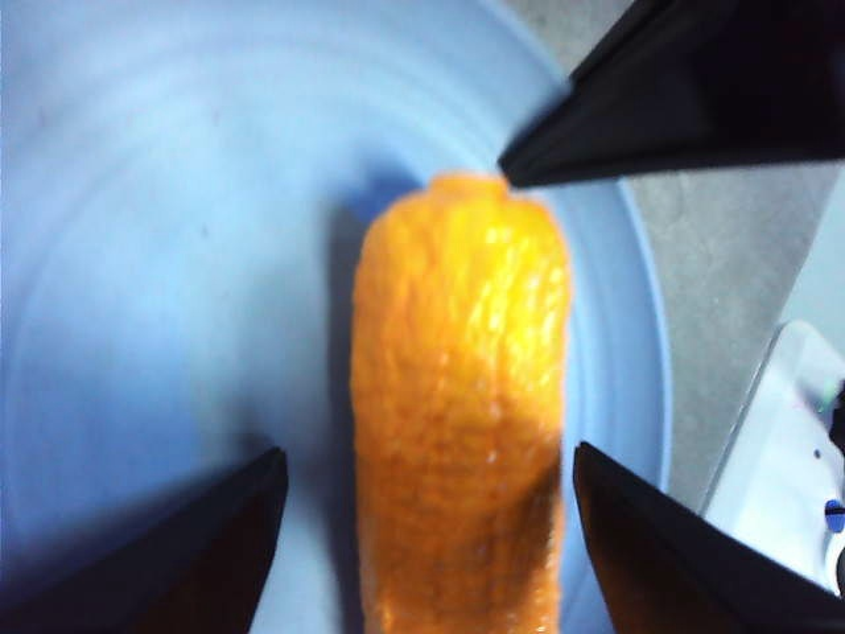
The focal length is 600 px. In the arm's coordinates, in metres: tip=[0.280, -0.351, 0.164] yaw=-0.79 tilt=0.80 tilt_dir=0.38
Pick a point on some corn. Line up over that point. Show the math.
Corn: at (456, 423)
Spot straight below the gripper: (437, 461)
Error right in the image ~ -0.003 m
Error up in the image ~ 0.006 m
Image right, in the arm's axes = (cos(yaw), sin(yaw)) = (cos(-0.79), sin(-0.79)) = (0.704, -0.710)
Image up, in the arm's axes = (-sin(yaw), cos(yaw)) = (0.710, 0.704)
Move = error right * image right + error up * image up = -0.003 * (0.704, -0.710) + 0.006 * (0.710, 0.704) = (0.002, 0.006) m
Target = tip + move = (0.280, -0.351) + (0.002, 0.006) = (0.282, -0.345) m
Distance to move = sqrt(0.002**2 + 0.006**2) = 0.006 m
Already lined up (within 0.02 m)? 0.006 < 0.02, so yes
